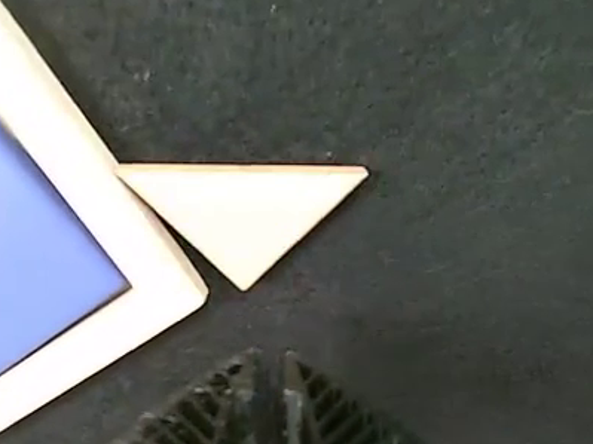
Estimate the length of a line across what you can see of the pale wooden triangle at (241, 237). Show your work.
Real size ~ 2.9 cm
Endpoints: (241, 290), (243, 165)
Size in pixels = sqrt((243 - 241)**2 + (290 - 165)**2) = 125 px
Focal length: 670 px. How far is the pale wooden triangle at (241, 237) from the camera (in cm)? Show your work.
Depth = focal length * real size / size in pixels = 670 * 2.9 / 125 = 15.5 cm
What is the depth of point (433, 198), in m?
0.156
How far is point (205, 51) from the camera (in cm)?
13.9
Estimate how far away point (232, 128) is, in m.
0.145
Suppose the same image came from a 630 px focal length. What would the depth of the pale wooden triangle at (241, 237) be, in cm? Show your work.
Depth = focal length * real size / size in pixels = 630 * 2.9 / 125 = 14.6 cm
